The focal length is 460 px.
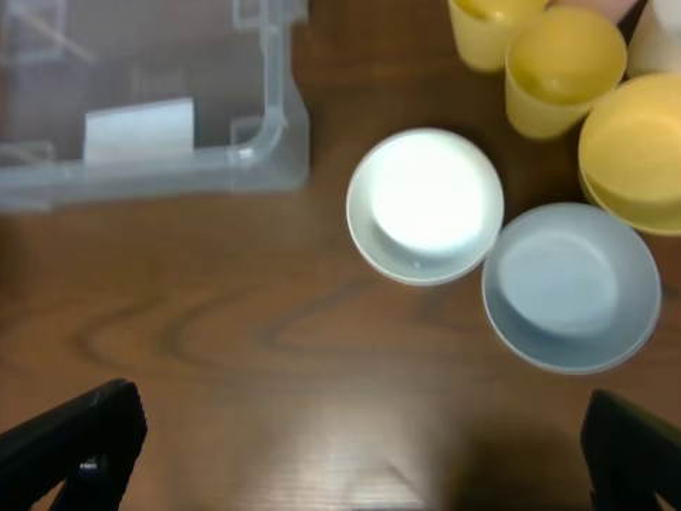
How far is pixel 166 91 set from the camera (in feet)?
1.524

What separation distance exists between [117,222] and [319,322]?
0.230 metres

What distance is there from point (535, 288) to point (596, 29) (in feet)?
0.632

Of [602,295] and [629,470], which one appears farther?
[602,295]

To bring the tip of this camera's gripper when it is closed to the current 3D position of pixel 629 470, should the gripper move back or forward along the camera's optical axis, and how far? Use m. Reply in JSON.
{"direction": "back", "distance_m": 0.018}

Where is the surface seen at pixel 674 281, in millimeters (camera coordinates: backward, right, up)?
(-344, 259, -20)

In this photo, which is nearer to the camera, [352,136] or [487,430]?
[487,430]

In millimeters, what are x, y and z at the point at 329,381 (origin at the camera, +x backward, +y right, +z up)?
(-396, -9, -108)

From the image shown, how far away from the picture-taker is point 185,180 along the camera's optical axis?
1.245ft

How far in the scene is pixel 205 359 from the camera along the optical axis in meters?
0.424

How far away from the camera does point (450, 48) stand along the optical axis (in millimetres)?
407

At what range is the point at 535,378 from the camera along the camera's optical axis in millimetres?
359

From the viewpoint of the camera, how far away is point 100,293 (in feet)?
1.498

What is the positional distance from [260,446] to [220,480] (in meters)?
0.048

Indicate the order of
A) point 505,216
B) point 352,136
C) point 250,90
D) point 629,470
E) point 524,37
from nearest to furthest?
point 629,470 < point 524,37 < point 505,216 < point 352,136 < point 250,90

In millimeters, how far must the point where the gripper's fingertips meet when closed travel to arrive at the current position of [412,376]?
299

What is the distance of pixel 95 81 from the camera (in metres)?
0.486

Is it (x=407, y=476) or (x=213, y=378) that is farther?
(x=213, y=378)

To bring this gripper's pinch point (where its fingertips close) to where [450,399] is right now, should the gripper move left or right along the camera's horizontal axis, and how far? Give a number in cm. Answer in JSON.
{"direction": "right", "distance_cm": 8.7}

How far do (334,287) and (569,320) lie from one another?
194 millimetres

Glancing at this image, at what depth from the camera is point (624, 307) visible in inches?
13.39

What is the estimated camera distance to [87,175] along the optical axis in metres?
0.332

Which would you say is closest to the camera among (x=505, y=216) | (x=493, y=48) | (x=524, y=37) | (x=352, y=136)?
(x=524, y=37)

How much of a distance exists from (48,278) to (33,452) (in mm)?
471

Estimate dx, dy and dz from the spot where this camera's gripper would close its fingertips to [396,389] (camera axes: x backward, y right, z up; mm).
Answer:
(-287, 44, -77)

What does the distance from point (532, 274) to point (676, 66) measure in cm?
17.8

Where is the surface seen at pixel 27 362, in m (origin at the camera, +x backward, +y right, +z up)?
(-0.466, -0.311, -0.107)
